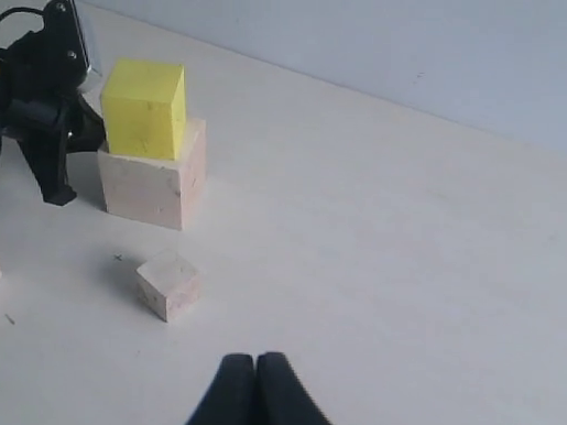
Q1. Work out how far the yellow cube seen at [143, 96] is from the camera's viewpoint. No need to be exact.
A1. 45 cm.

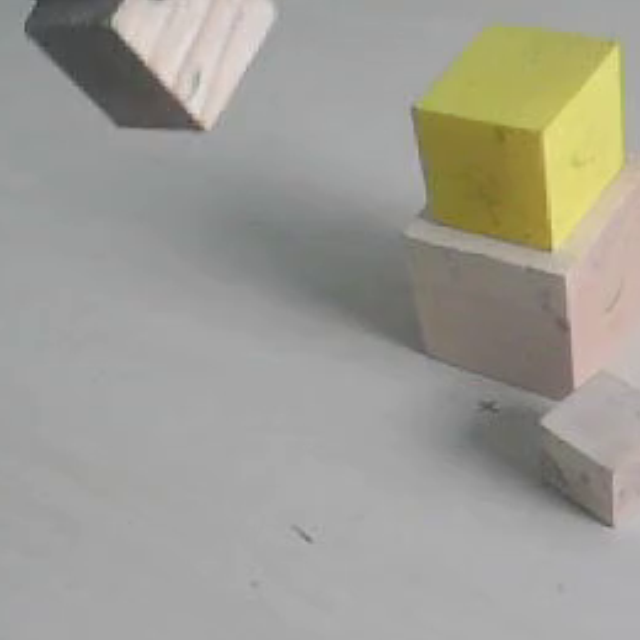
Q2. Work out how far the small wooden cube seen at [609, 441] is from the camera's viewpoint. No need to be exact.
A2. 48 cm.

